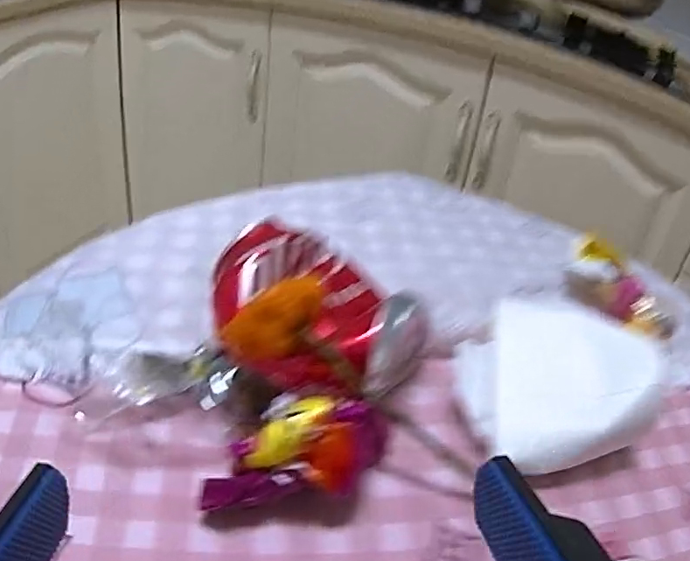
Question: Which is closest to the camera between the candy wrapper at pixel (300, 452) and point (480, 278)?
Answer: The candy wrapper at pixel (300, 452), it seems.

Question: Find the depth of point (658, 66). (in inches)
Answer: 34.6 in from the camera.

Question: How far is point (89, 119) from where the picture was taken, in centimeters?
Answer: The depth is 107.6 cm.

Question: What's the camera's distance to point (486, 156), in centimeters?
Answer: Roughly 85.6 cm from the viewpoint.

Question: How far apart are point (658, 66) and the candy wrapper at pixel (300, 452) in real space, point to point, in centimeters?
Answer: About 107.4 cm.

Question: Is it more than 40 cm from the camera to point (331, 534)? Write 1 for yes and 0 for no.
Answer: 0

